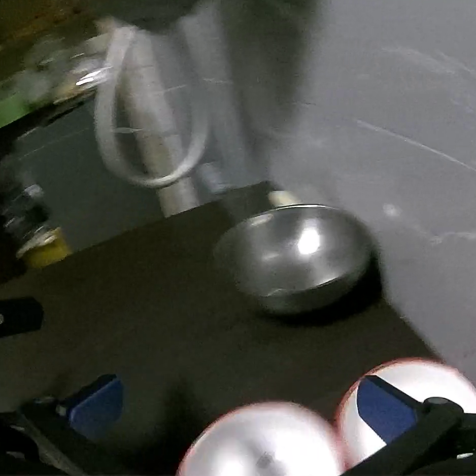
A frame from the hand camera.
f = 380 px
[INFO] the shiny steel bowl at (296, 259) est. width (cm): 11.2
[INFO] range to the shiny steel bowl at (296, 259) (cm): 32.1
